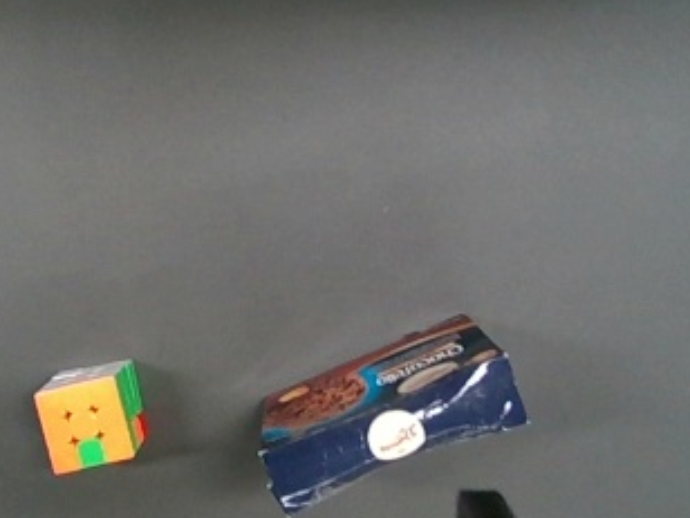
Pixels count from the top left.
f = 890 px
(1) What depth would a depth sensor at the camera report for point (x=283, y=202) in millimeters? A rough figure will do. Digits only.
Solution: 629
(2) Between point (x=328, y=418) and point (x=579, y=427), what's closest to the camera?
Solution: point (x=328, y=418)
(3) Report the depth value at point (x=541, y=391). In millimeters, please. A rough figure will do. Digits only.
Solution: 660
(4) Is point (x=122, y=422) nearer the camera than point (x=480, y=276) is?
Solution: Yes.
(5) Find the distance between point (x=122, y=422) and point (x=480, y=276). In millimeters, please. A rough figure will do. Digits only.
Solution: 268
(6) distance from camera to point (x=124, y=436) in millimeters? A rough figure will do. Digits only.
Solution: 558
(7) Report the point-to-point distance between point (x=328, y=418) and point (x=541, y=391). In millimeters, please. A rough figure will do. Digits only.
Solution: 184
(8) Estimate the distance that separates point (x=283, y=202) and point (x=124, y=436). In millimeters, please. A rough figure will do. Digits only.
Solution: 193
